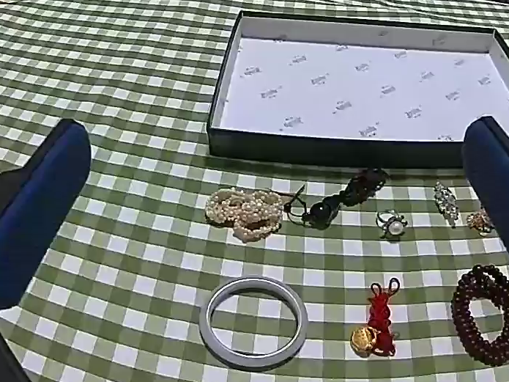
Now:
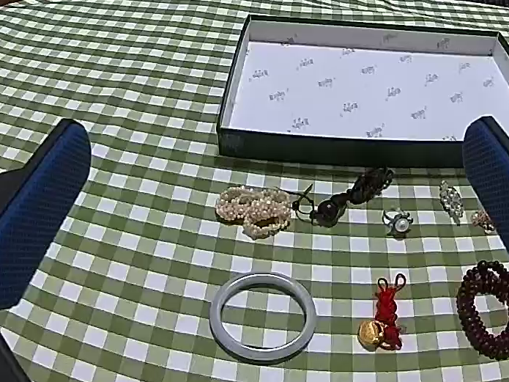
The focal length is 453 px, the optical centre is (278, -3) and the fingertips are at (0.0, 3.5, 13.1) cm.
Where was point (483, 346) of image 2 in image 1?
[478, 352]
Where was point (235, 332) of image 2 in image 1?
[225, 338]
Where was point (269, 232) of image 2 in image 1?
[260, 235]
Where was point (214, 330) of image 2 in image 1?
[204, 335]
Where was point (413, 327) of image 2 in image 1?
[407, 333]
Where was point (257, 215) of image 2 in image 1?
[248, 218]
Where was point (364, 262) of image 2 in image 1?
[357, 266]
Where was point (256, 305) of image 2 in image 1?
[247, 310]
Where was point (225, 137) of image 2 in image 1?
[216, 137]
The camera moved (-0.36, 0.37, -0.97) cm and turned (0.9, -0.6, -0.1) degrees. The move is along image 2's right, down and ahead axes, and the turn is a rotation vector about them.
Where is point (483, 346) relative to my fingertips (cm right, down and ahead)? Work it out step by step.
Match in image 1: (478, 352)
Lens distortion: too large to triangulate
Depth by eye ~ 21.0 cm
Right of the camera ~ 13.7 cm
Down from the camera ~ 23.3 cm
Offset = (right, down, depth) - fingertips = (13.7, 23.3, 21.0) - (0.0, 3.5, 13.1) = (13.7, 19.8, 7.9) cm
Would the fingertips close on that exact spot? no
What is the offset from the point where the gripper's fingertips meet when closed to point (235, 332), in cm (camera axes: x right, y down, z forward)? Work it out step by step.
Match in image 1: (225, 338)
Lens distortion: too large to triangulate
Depth by eye ~ 23.4 cm
Right of the camera ~ -2.8 cm
Down from the camera ~ 21.8 cm
Offset = (right, down, depth) - fingertips = (-2.8, 21.8, 23.4) - (0.0, 3.5, 13.1) = (-2.8, 18.3, 10.3) cm
Would the fingertips close on that exact spot? no
